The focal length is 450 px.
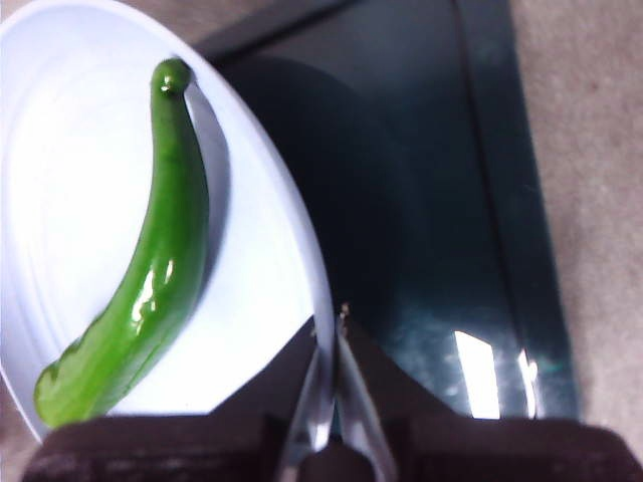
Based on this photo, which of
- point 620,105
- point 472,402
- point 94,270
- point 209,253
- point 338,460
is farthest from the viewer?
point 94,270

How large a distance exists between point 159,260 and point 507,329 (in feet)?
0.349

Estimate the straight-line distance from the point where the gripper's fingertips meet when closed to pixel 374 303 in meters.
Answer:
0.028

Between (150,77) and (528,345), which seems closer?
(528,345)

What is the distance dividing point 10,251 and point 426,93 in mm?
199

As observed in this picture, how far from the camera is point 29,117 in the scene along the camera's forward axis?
0.182 m

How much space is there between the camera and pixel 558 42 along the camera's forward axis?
0.374 feet

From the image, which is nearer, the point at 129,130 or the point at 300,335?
the point at 300,335

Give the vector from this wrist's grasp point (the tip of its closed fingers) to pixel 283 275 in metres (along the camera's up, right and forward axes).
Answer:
(0.018, -0.015, 0.019)

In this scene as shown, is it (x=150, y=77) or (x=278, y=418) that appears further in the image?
(x=150, y=77)

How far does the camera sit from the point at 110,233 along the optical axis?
18.4 centimetres

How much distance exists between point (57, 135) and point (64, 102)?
0.017m

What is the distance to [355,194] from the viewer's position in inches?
5.64

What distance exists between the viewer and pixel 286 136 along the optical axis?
15.1cm

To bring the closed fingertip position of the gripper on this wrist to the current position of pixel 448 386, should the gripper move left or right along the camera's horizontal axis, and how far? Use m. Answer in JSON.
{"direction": "right", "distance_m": 0.036}

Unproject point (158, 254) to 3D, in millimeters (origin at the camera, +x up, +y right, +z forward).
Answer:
(-5, -54, 142)

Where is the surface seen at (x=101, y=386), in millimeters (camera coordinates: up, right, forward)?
(-54, -83, 166)

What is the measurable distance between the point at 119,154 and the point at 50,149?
41 millimetres

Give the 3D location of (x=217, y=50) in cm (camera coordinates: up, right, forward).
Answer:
(6.5, -3.9, 15.7)

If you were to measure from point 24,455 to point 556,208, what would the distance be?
328mm

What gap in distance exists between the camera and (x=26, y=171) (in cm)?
19.7

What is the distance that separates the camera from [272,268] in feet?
0.472

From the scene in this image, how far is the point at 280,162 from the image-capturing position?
0.366 ft

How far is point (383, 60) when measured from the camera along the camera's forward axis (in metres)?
0.132

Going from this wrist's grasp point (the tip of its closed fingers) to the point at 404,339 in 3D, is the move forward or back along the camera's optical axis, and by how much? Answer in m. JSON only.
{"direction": "forward", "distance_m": 0.020}

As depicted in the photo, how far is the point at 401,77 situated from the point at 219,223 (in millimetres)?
74

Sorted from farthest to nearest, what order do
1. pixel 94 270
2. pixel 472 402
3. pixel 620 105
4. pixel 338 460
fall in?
pixel 94 270 → pixel 472 402 → pixel 620 105 → pixel 338 460
